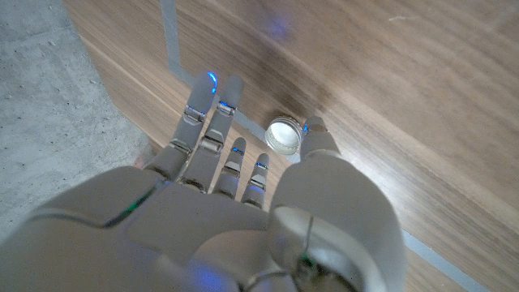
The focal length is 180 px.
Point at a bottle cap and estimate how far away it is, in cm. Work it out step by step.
Location: (282, 136)
Edges: (279, 153), (287, 116)
Size in pixels = sqrt((287 - 279)**2 + (153 - 116)**2) = 38 px
Physical size ~ 3.9 cm
Depth = focal length * physical size / size in pixels = 180 * 3.9 / 38 = 18.5 cm
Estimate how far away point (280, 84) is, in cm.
15.8
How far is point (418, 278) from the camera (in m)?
0.218
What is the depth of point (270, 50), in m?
0.145
